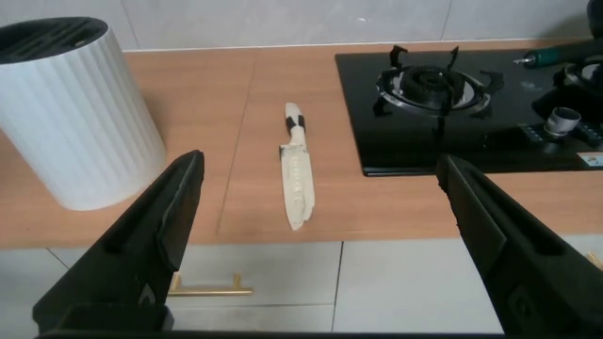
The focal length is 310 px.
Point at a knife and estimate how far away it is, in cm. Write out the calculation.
Pixel: (298, 183)
Edge pixels: (282, 167), (310, 164)
Size in the image = √((310 - 282)² + (167 - 164)²) = 28 px
Real size ≈ 4.0 cm
Distance = focal length × real size / size in the image = 310 × 4.0 / 28 = 44.3 cm
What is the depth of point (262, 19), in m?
0.793
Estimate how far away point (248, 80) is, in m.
0.643
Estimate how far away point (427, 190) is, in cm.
41.9
